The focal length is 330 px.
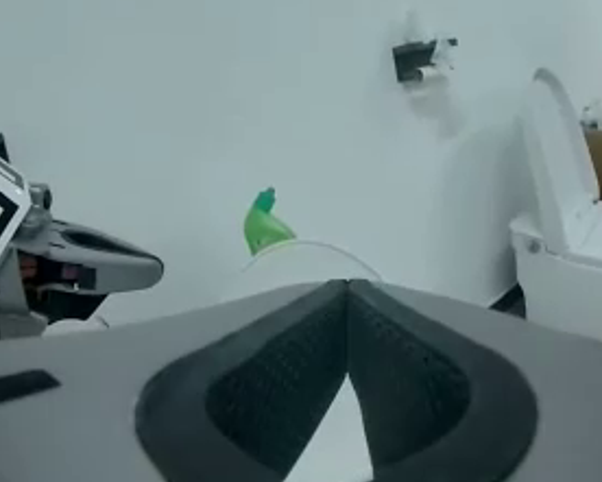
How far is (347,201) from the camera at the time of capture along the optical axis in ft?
2.91

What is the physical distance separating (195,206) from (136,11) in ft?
1.48

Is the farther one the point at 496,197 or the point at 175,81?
the point at 496,197

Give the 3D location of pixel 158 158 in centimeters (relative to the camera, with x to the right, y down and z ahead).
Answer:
(-31.8, -16.5, 69.7)

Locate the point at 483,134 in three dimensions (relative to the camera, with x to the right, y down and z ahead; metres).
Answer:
(0.627, -0.334, 0.983)

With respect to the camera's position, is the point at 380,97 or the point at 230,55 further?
the point at 380,97

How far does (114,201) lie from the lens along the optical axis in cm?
70.3

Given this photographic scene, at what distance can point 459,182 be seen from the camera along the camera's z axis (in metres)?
1.01

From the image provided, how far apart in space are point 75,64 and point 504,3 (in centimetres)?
137.0

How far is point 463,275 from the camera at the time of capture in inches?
45.61

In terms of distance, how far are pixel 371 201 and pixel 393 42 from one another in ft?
1.51

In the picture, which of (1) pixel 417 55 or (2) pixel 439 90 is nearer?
(1) pixel 417 55

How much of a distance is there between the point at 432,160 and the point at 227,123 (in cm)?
62.1

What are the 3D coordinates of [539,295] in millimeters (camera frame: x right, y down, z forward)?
(772, 235, 981)

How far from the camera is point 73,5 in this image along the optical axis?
0.52 metres

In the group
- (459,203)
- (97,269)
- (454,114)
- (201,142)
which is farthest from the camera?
(459,203)

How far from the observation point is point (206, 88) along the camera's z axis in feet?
2.20

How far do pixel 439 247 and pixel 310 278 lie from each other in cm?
67.5

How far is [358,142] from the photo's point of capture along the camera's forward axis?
2.744 feet

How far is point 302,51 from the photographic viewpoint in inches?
27.57

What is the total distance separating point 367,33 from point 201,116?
485 mm

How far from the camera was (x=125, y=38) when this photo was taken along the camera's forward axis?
0.58 metres

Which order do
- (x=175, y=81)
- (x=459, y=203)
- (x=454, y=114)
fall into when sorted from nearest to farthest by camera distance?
(x=175, y=81) → (x=454, y=114) → (x=459, y=203)
